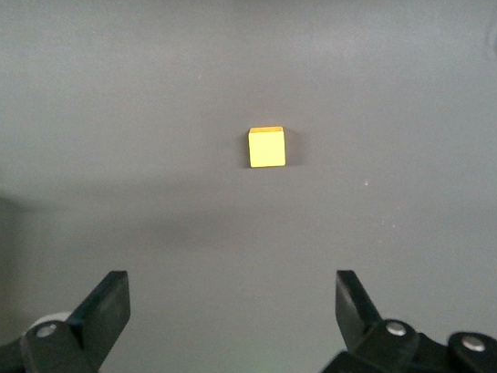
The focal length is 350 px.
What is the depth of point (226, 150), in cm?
56.1
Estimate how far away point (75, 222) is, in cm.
60.2
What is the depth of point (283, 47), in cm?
52.2
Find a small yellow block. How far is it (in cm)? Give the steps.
Position in the image: (267, 139)
Opposite edges: (266, 127), (267, 166)
Size in the image = √((267 - 266)² + (166 - 127)²) = 39 px
Real size ≈ 5.7 cm
Distance = focal length · real size / size in the image = 350 · 5.7 / 39 = 51.2 cm
